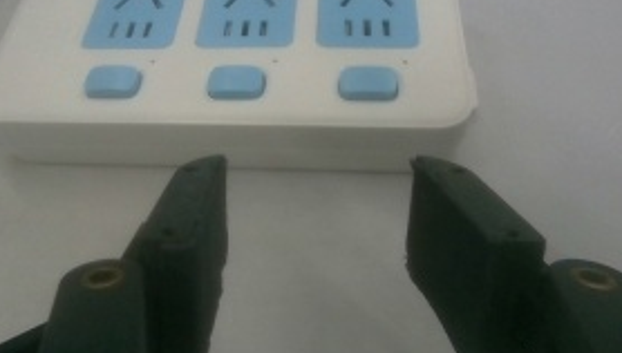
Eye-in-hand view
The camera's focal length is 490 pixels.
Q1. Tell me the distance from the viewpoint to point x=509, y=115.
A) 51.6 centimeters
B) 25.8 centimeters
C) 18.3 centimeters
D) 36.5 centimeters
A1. C

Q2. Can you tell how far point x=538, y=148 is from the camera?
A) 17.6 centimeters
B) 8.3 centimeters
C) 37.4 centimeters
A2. A

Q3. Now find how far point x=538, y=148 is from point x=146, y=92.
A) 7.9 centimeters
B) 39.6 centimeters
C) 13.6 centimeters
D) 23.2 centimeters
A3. C

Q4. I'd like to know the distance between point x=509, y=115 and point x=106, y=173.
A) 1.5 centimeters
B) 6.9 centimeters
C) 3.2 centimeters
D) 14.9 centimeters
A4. D

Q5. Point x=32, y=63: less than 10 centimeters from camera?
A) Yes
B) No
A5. B

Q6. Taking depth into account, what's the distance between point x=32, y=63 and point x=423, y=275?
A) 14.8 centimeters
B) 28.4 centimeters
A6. A

